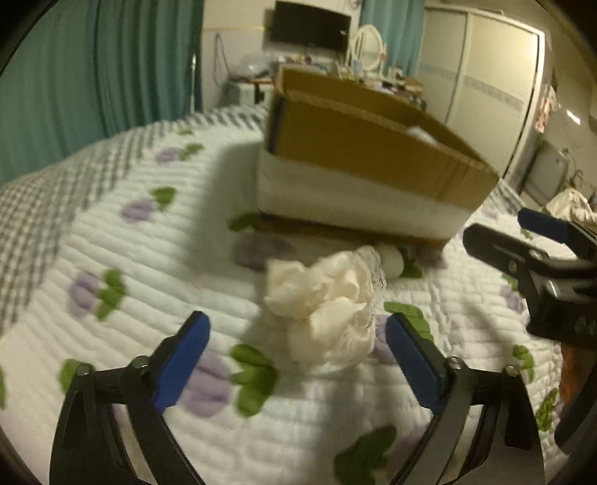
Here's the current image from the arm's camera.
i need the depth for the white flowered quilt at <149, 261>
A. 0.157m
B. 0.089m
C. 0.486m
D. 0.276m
A
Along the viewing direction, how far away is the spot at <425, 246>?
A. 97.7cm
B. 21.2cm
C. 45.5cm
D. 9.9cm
B
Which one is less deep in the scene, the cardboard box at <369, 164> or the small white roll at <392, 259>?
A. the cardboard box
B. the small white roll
A
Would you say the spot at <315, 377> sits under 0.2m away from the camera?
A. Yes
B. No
A
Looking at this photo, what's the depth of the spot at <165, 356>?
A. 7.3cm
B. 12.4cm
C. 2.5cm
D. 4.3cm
A
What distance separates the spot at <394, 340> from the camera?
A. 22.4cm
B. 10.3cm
B
